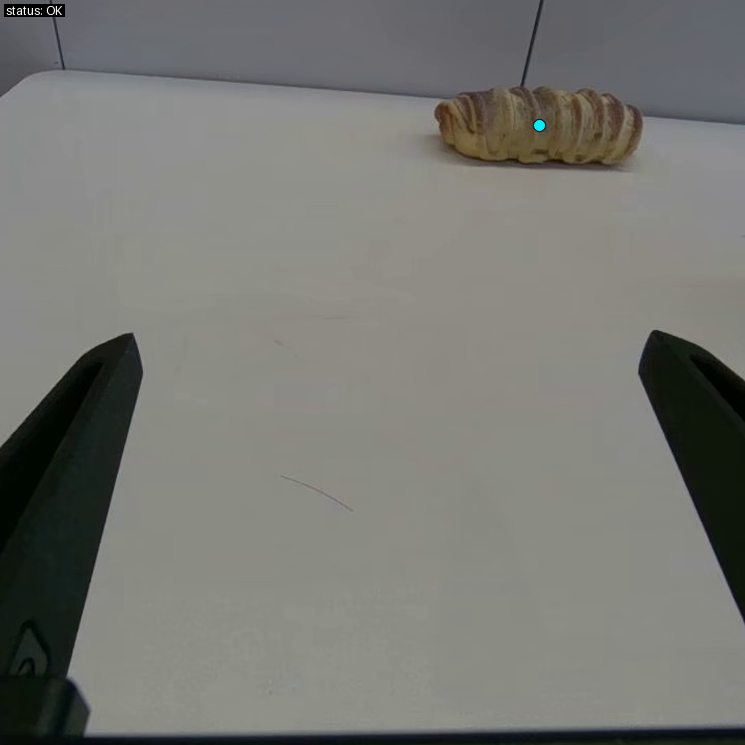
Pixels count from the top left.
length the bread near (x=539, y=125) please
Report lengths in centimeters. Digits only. 14.9
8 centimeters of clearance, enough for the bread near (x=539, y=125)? yes
